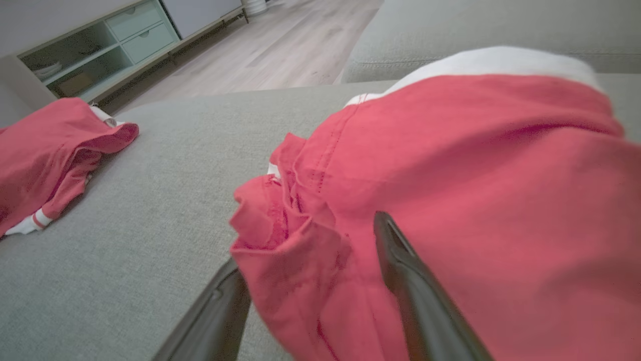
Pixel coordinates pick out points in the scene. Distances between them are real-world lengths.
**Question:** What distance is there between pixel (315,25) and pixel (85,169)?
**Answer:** 207.3 cm

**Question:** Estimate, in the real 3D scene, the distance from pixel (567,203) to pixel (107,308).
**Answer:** 24.0 cm

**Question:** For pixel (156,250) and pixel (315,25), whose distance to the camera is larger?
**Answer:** Pixel (315,25)

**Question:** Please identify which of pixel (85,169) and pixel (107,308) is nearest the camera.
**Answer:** Pixel (107,308)

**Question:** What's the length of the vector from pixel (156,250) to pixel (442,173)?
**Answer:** 18.7 cm

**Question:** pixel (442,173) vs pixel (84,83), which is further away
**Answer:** Pixel (84,83)

